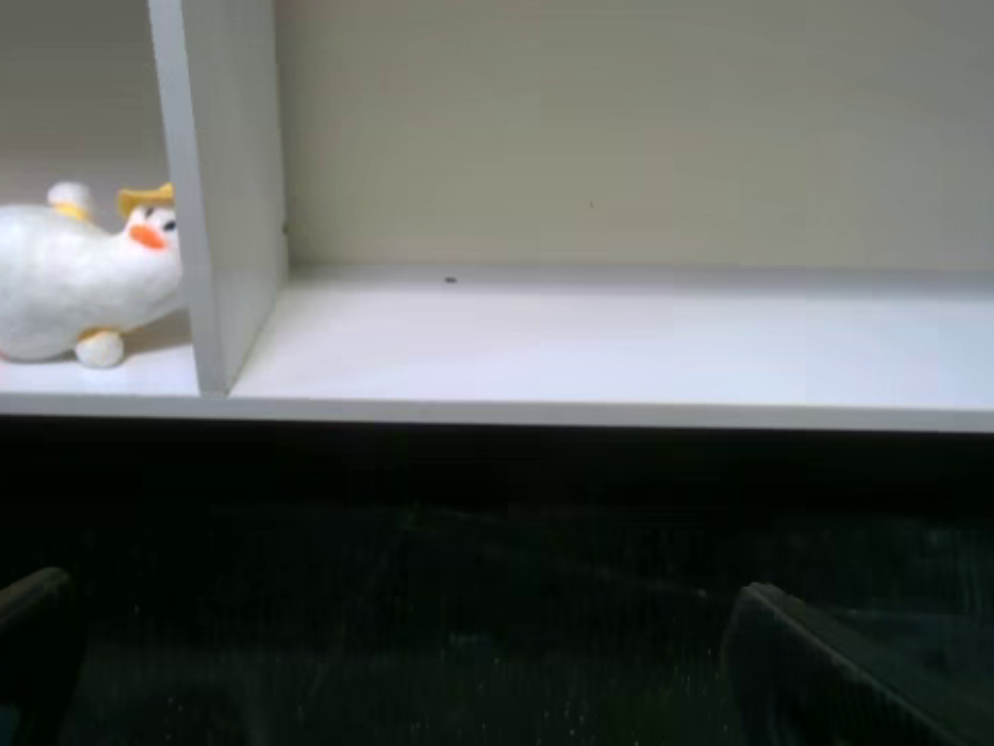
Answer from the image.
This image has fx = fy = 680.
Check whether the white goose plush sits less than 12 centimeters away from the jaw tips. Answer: No.
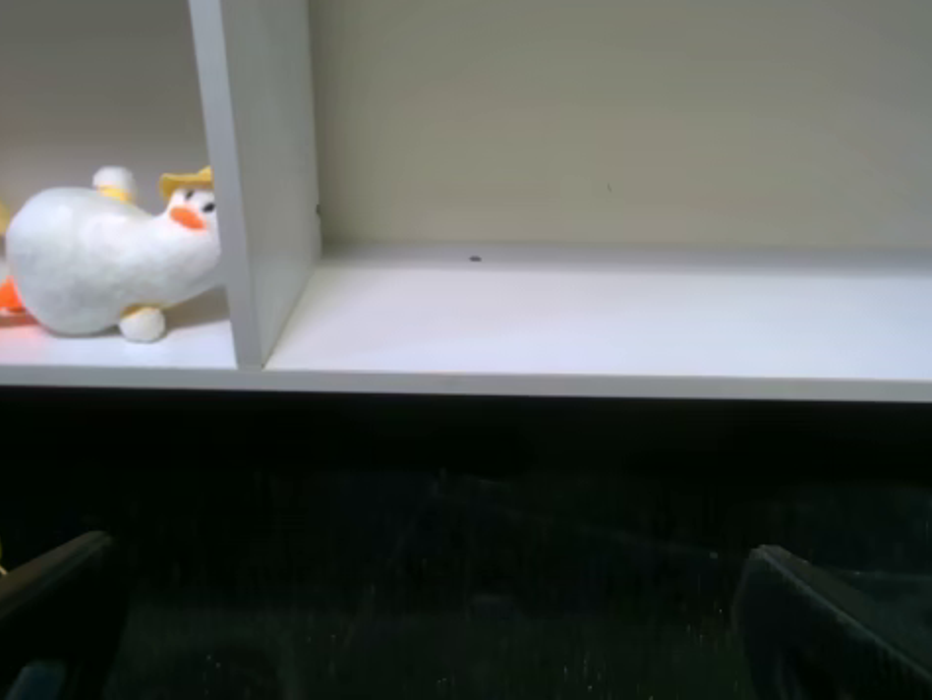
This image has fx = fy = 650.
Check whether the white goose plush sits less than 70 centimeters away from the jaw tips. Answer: Yes.
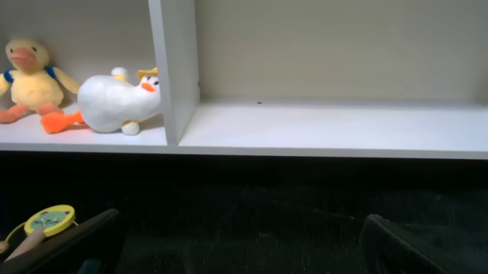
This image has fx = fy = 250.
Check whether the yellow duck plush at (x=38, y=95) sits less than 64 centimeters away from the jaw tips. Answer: Yes.
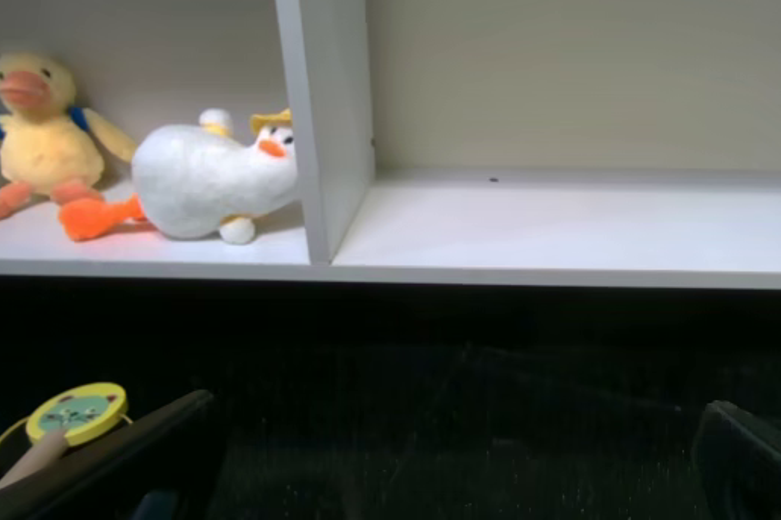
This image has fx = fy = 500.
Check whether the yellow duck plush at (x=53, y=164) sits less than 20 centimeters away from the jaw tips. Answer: No.
